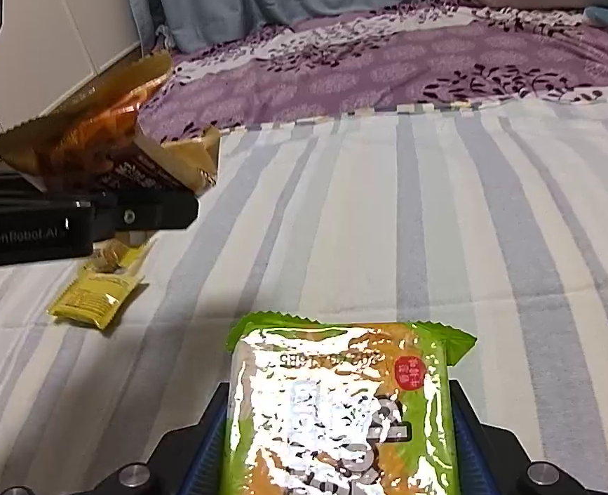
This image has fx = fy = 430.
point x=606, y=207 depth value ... 9.6 inches
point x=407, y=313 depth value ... 8.8 inches
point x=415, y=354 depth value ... 4.2 inches
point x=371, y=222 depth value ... 11.8 inches
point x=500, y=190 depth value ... 11.5 inches
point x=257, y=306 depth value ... 10.3 inches
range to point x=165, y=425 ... 8.3 inches
